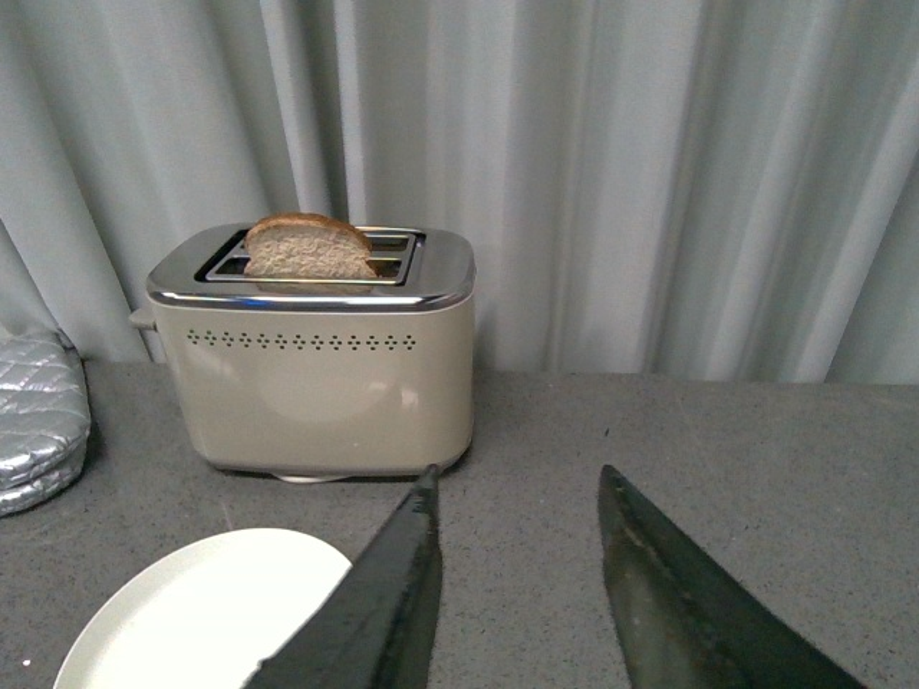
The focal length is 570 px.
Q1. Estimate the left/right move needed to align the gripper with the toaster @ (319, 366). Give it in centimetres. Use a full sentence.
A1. The lateral move that lines the hand up with the toaster @ (319, 366) is 11.4 centimetres left.

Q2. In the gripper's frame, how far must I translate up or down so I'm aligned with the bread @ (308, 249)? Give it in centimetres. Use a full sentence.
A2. The TCP, moving up or down in gripper coordinates to center on the bread @ (308, 249), needs to go 7.4 centimetres down.

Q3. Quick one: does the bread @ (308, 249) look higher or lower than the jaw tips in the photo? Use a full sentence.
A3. In the photo, the bread @ (308, 249) appears higher than the jaw tips.

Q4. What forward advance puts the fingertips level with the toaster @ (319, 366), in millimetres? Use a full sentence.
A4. In the gripper's forward direction, the gap from the tips to the toaster @ (319, 366) measures 288 millimetres.

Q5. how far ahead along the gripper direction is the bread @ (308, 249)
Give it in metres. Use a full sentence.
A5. The along-axis distance from the fingertips to the bread @ (308, 249) works out to 0.322 metres.

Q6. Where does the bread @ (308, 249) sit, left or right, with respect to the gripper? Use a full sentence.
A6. Compared with the jaws, the bread @ (308, 249) is off to the left.

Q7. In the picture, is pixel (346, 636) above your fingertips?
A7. No.

